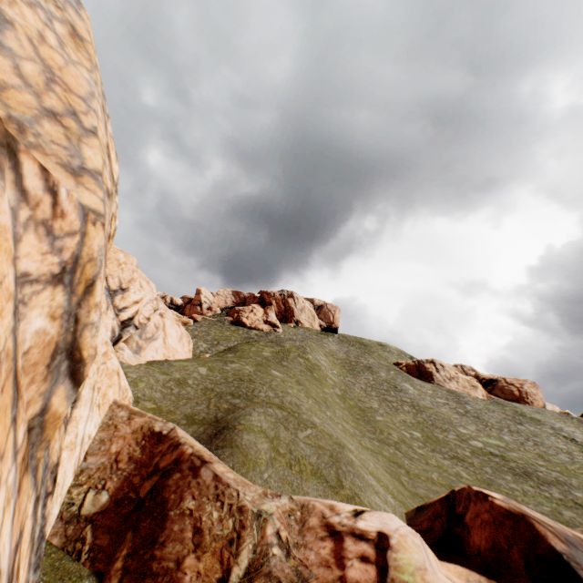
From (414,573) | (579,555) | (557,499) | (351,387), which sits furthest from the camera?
(351,387)

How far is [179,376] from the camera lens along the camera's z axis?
65.1ft

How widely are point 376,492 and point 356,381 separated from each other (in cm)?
2949

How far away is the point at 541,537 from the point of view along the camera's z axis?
29.7 feet

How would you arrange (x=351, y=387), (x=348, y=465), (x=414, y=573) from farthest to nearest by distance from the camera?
(x=351, y=387), (x=348, y=465), (x=414, y=573)

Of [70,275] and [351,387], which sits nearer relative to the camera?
[70,275]

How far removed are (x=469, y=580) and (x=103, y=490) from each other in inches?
451

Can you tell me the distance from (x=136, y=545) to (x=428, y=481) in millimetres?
17380

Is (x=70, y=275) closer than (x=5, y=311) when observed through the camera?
No

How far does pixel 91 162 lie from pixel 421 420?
117 ft

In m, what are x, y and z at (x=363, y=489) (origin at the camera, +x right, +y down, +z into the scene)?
(3.07, 8.51, 12.52)

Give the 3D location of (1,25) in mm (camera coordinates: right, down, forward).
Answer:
(-4522, -4153, 4543)

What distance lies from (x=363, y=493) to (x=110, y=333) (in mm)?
15817

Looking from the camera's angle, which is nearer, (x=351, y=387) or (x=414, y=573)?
(x=414, y=573)

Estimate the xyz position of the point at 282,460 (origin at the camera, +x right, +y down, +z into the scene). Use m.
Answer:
(-0.37, 7.21, 12.45)

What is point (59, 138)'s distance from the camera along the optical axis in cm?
517

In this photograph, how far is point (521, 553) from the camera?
9.05 meters

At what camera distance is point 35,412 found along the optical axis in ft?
15.4

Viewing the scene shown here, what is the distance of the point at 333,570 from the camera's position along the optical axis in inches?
268

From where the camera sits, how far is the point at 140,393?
53.6 ft

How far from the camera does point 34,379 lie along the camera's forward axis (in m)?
4.52

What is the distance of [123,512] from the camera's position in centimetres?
865

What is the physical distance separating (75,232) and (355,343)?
74437 millimetres
